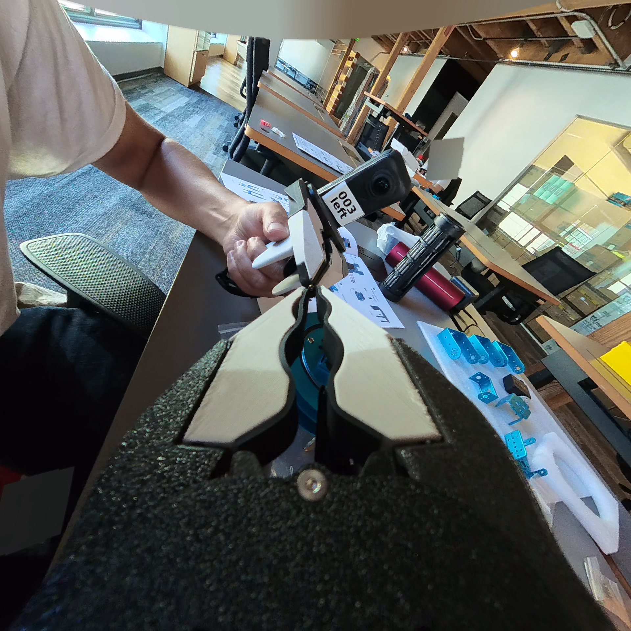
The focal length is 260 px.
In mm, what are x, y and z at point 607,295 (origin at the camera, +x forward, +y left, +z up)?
(3187, -3519, 243)

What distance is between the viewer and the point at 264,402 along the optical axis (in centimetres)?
7.2

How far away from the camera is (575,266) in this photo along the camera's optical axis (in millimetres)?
2124

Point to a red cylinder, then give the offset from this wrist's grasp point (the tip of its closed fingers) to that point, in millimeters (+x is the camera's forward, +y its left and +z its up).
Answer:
[433,283], offset (476, -282, 60)

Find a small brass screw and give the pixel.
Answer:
(310,287)

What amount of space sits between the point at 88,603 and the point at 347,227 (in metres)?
0.74

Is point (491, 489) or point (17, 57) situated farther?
point (17, 57)

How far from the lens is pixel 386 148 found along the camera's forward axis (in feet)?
11.86

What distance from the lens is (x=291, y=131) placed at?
47.83 inches

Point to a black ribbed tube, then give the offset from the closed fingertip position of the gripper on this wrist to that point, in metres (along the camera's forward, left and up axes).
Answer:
(423,259), offset (0.338, -0.201, 0.089)

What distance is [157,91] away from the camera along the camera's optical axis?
3012 millimetres

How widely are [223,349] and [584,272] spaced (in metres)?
2.91

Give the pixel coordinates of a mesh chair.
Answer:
(92, 273)

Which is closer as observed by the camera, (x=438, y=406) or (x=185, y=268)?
(x=438, y=406)

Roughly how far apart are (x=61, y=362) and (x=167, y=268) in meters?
1.12

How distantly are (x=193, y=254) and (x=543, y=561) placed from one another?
390 millimetres

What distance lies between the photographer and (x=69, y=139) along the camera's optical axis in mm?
255

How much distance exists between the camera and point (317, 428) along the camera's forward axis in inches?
8.01

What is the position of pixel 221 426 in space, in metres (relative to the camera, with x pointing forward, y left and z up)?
(0.066, 0.024, -0.028)

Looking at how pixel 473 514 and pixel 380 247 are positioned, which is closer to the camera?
pixel 473 514

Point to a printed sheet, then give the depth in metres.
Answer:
(365, 300), 0.495 metres

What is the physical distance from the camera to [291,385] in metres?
0.08
